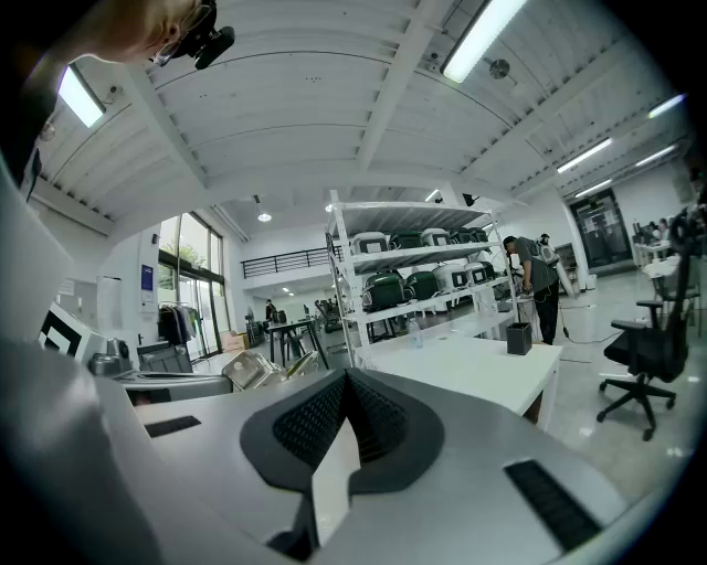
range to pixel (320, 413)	0.08 m
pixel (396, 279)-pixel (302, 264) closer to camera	pixel (396, 279)
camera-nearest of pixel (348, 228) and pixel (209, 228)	pixel (348, 228)
